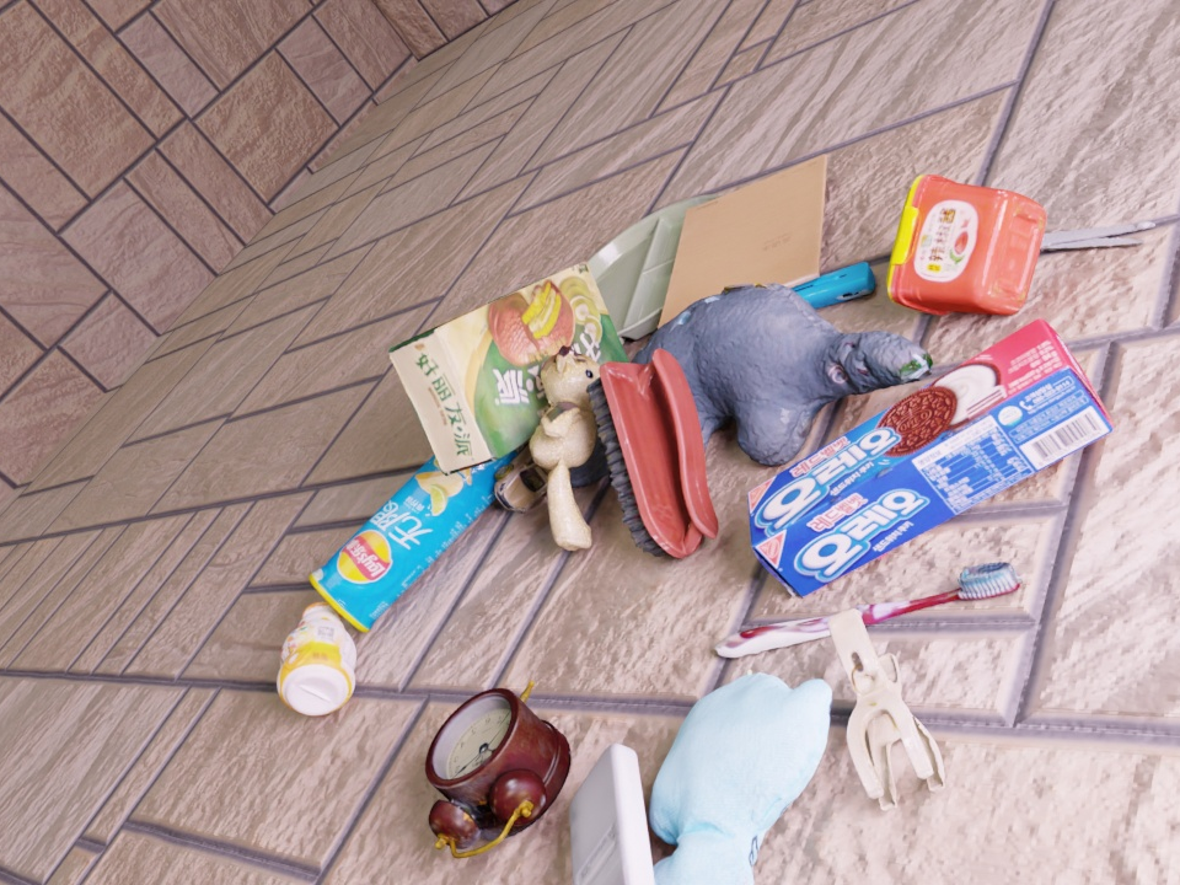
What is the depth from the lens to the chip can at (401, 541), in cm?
100.1
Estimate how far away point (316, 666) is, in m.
0.921
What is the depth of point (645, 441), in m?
0.766
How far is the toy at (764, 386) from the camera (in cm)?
84.3
